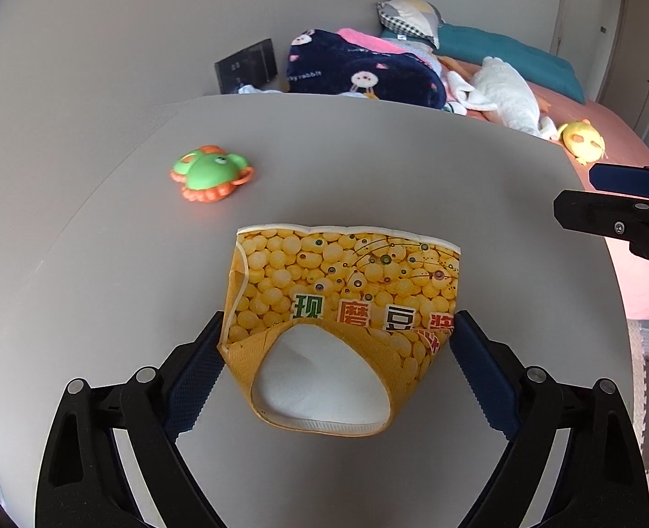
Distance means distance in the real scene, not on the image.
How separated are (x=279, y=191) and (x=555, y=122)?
125.2 centimetres

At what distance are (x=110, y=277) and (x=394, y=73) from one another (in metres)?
0.483

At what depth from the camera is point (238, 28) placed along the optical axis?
1.115 ft

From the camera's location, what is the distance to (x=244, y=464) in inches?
3.98

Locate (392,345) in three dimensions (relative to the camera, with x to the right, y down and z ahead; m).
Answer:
(0.024, 0.029, 0.097)

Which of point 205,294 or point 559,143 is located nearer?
point 205,294

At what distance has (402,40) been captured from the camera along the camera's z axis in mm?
1136

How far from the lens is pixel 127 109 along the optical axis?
23.3cm

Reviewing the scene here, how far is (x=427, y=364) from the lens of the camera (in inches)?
3.85

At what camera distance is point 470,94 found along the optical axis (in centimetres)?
72.6

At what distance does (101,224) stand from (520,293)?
12.83 inches

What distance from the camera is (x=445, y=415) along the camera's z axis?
0.108 metres

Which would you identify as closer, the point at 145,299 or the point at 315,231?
the point at 315,231

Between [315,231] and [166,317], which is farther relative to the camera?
[166,317]

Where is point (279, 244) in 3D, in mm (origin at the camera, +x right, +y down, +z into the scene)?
(-19, -8, 122)

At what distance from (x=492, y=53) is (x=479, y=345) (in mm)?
1849

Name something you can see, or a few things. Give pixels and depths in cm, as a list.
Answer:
- crushed yellow paper cup [342,302]: 11.1 cm

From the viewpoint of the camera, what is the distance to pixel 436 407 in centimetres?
11.1
